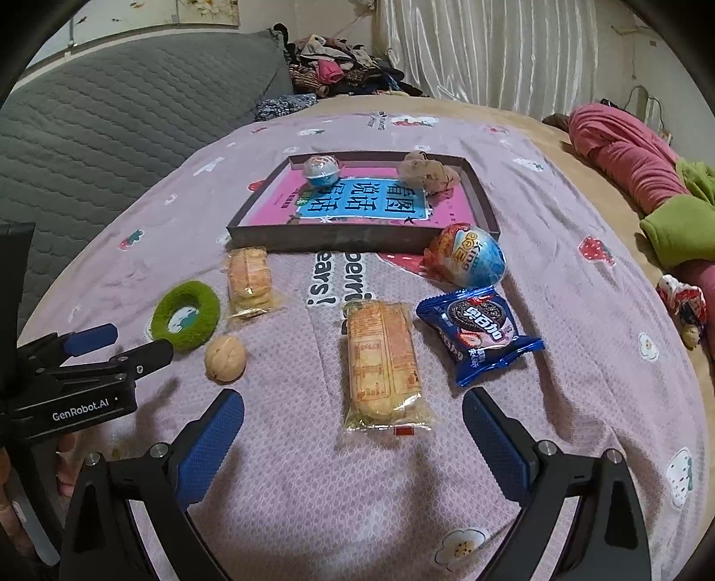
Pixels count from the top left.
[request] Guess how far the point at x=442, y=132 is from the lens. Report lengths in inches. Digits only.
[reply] 21.7
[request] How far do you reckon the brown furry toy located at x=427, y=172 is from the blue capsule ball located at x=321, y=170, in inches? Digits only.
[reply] 5.7
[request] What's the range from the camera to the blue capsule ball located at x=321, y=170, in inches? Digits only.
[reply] 13.4
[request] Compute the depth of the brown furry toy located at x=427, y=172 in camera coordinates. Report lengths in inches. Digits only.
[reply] 12.3
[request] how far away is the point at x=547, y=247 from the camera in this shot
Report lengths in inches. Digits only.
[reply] 10.3
